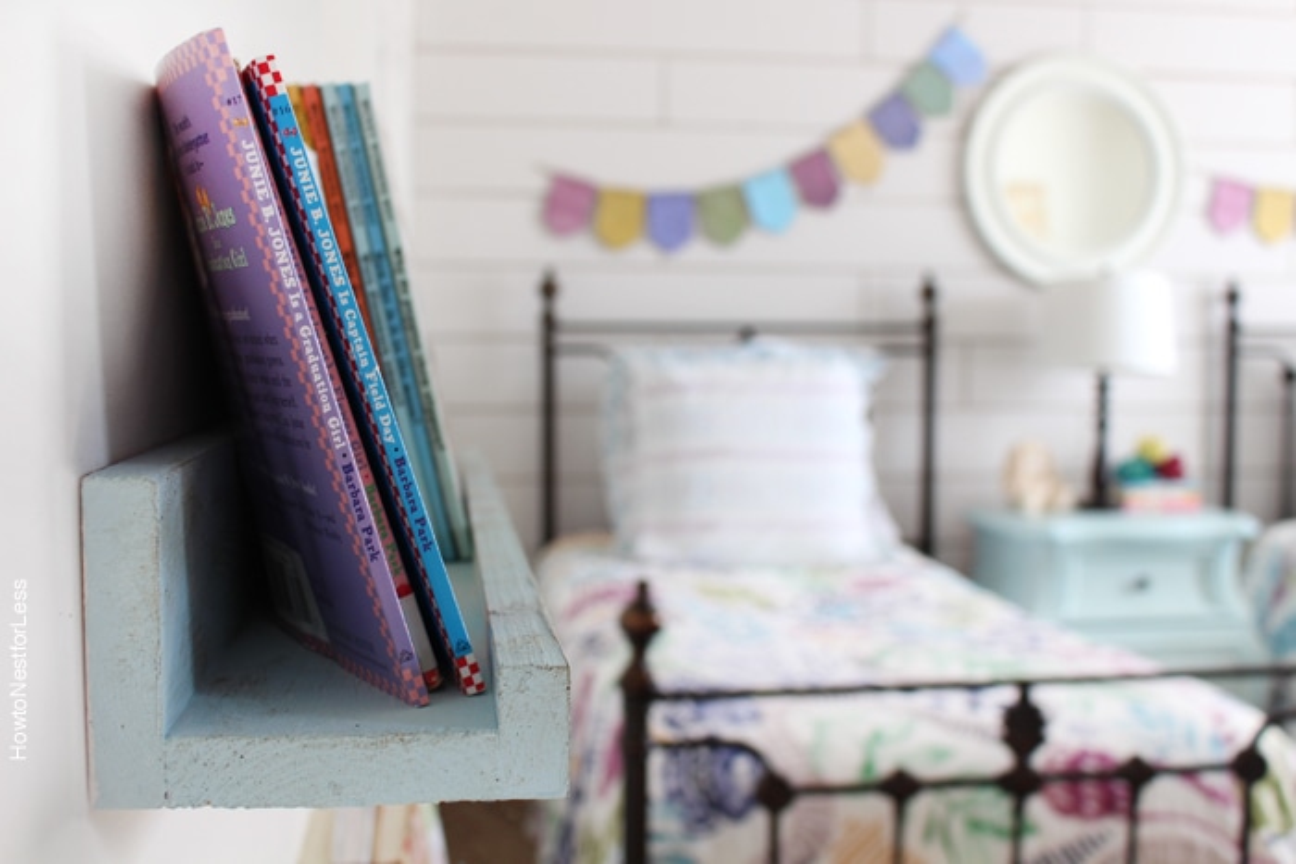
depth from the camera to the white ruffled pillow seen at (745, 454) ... 13.1 ft.
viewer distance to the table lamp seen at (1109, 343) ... 14.0 ft.
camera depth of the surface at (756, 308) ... 15.2 ft.
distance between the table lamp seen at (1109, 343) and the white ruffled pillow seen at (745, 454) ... 3.1 ft.
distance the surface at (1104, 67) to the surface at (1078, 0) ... 0.6 ft.
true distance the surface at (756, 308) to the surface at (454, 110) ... 2.9 ft.
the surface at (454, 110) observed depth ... 14.7 ft.
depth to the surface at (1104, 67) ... 15.5 ft.
